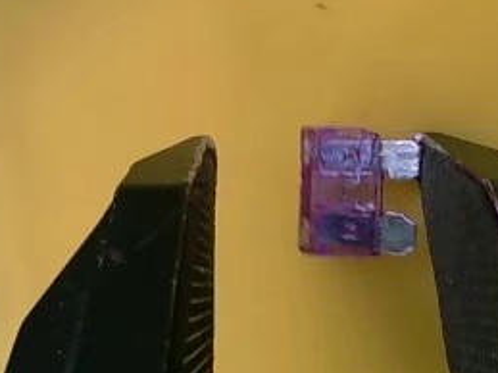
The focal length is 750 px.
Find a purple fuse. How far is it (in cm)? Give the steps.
Pixel: (347, 160)
Opposite edges: (356, 254), (361, 129)
Apparent size = √((361 − 356)² + (254 − 129)²) = 125 px
Real size ≈ 1.6 cm
Distance from the camera = focal length × real size ÷ apparent size = 750 × 1.6 ÷ 125 = 9.6 cm
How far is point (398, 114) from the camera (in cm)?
10.8
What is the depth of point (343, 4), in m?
0.117
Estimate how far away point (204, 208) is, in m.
0.091
